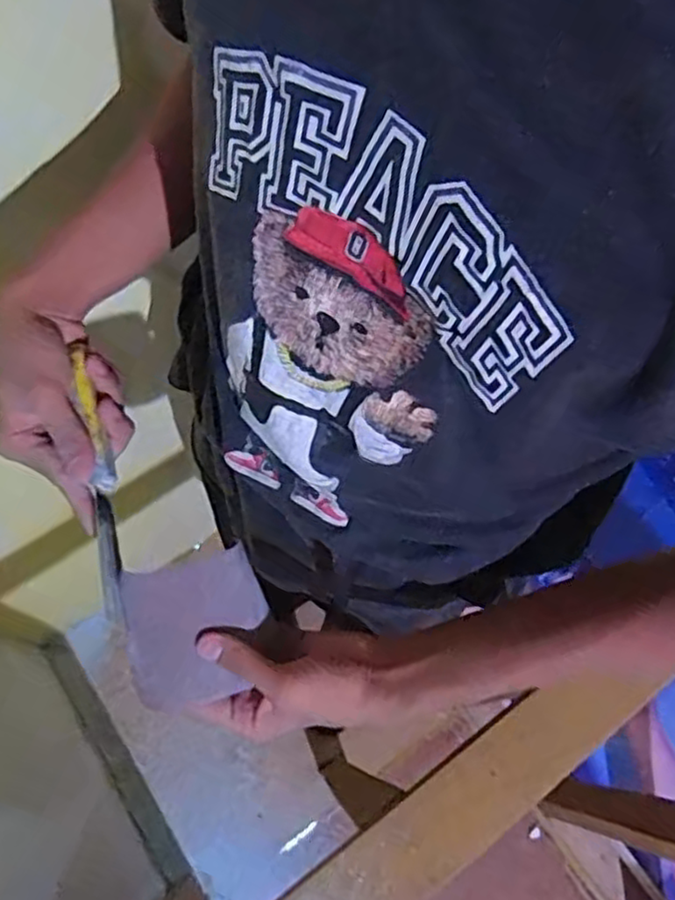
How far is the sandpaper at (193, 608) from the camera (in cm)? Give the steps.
Edges: (196, 551), (196, 707)
Actual size across the line of sight ≈ 10.1 cm
Size in the image = 707 - 551 = 156 px
Focal length ≈ 690 px
Distance = focal length * actual size / size in the image = 690 * 10.1 / 156 = 44.7 cm
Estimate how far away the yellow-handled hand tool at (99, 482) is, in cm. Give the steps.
Edges: (83, 342), (121, 618)
Actual size across the line of sight ≈ 17.9 cm
Size in the image = sqrt((121 - 83)^2 + (618 - 342)^2) = 279 px
Distance = focal length * actual size / size in the image = 690 * 17.9 / 279 = 44.3 cm
